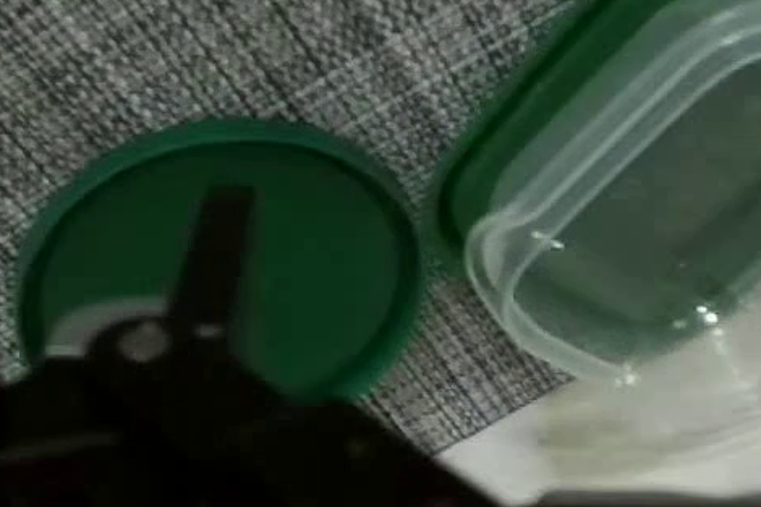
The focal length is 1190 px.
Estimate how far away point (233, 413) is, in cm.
10.2
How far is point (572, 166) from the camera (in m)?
0.23
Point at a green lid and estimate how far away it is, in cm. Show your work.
Position in the image: (332, 272)
Edges: (35, 224), (421, 279)
Span in the image = sqrt((421 - 35)^2 + (279 - 224)^2) = 390 px
True span: about 8.4 cm
Depth = focal length * true span / span in the image = 1190 * 8.4 / 390 = 25.6 cm
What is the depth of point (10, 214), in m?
0.23
